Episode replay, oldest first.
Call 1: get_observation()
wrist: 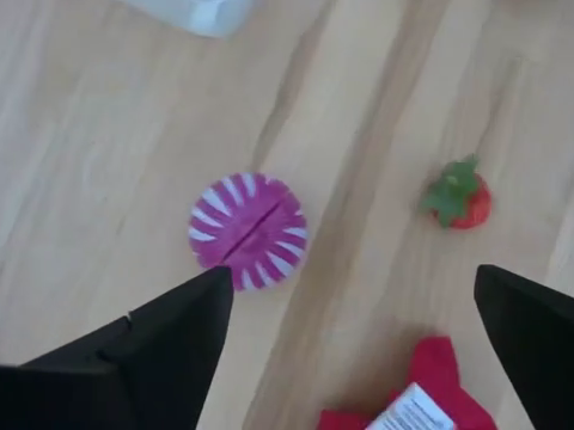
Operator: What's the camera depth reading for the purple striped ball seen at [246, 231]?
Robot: 17.6 cm
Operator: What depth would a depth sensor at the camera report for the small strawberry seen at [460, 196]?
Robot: 18.8 cm
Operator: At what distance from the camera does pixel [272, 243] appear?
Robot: 17.8 cm
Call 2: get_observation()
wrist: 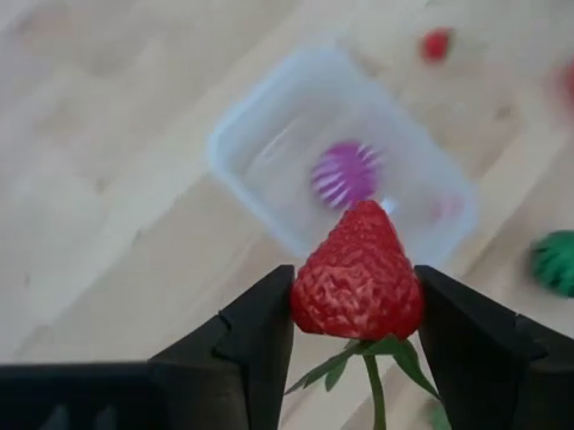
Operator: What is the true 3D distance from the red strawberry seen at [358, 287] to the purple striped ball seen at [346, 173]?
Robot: 22.2 cm
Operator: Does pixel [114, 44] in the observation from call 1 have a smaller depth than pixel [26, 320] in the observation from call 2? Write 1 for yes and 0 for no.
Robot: 1
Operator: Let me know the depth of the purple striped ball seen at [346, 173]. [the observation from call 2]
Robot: 29.8 cm
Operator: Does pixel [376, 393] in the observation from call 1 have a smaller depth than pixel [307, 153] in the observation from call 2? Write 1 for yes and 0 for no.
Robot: 1
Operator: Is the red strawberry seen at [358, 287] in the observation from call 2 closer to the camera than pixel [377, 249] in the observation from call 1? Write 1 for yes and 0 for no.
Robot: 1
